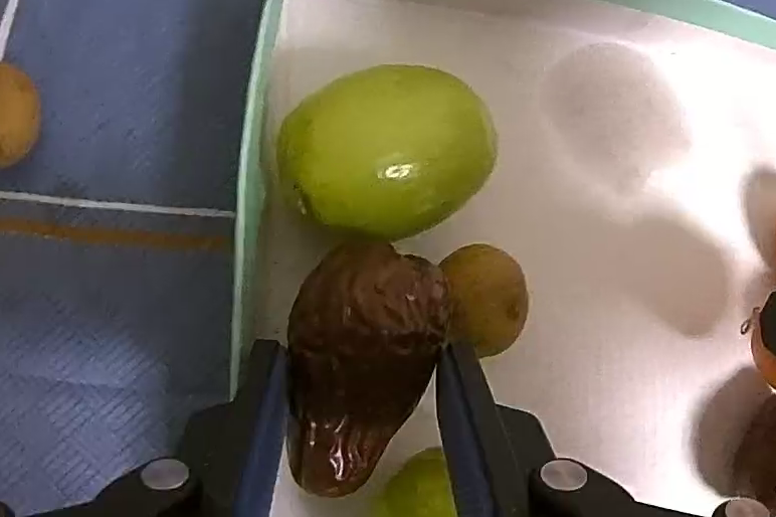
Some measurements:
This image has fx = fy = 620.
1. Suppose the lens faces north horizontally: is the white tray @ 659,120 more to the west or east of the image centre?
east
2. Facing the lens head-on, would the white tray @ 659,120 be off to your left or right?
left
